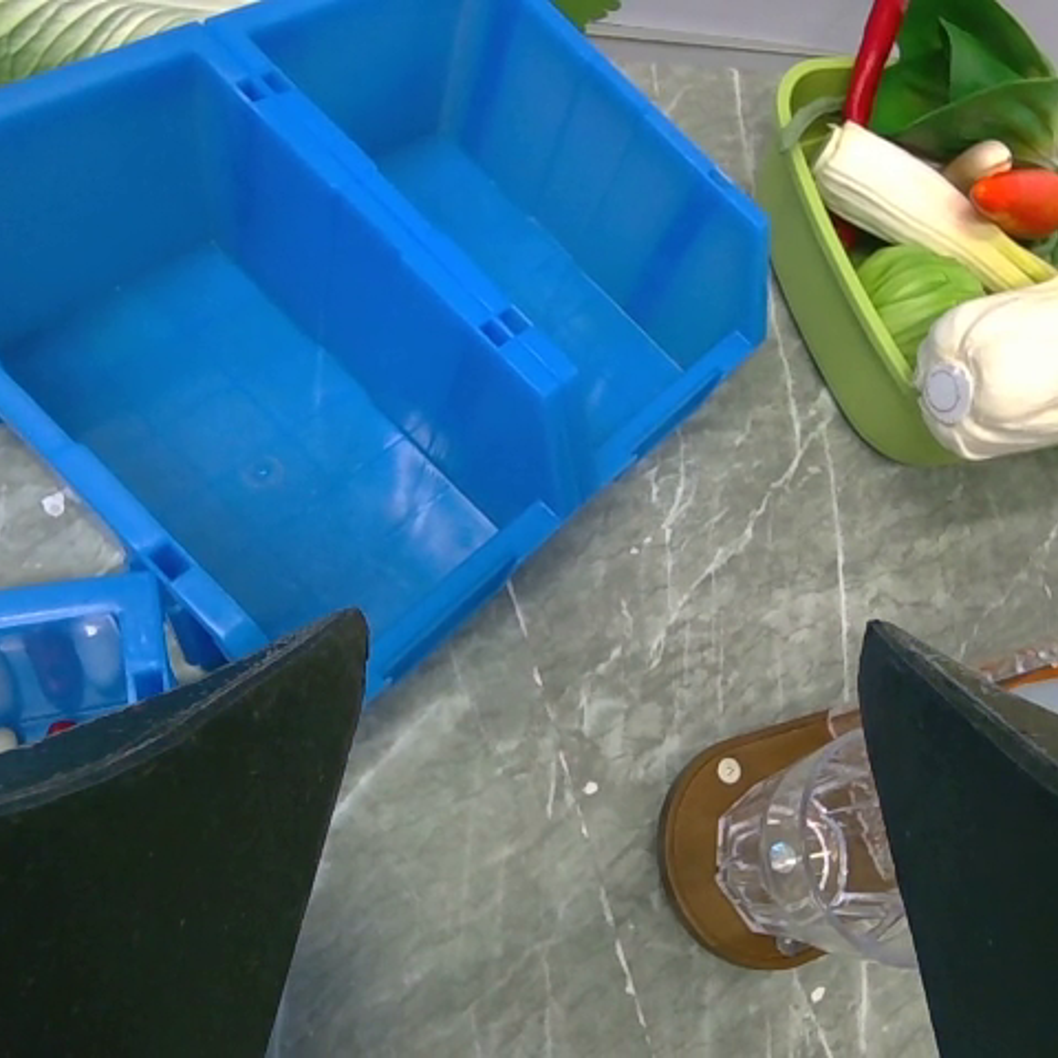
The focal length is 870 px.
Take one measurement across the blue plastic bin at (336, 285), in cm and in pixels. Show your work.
Physical size ~ 24.3 cm
Edge pixels: (123, 52), (558, 526)
Apparent size = sqrt((558 - 123)**2 + (526 - 52)**2) = 643 px
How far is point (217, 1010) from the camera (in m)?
0.10
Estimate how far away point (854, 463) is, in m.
0.53
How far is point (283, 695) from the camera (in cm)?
11.4
